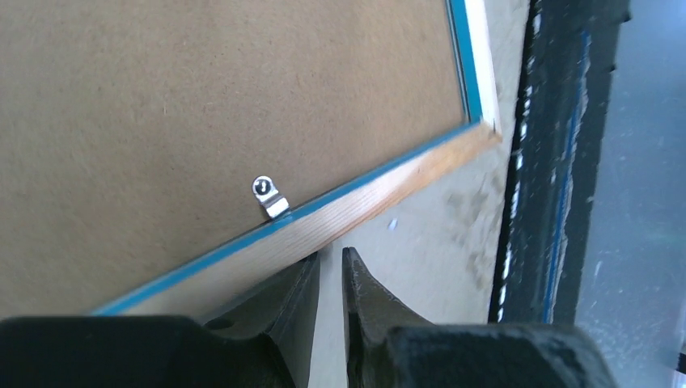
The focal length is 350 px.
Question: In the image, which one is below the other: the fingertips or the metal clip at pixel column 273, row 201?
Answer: the fingertips

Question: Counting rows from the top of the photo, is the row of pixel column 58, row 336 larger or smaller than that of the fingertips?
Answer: larger

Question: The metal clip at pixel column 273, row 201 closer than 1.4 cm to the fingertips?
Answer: nope

